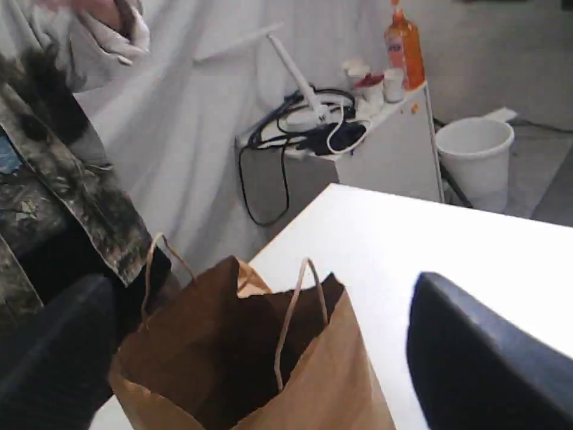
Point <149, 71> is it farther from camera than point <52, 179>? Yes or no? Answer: Yes.
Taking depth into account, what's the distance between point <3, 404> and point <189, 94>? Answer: About 148.9 centimetres.
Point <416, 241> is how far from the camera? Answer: About 94.4 centimetres.
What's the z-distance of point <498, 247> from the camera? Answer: About 88.1 centimetres.
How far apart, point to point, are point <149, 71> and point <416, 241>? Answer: About 80.7 centimetres.
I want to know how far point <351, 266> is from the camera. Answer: About 93.3 centimetres.
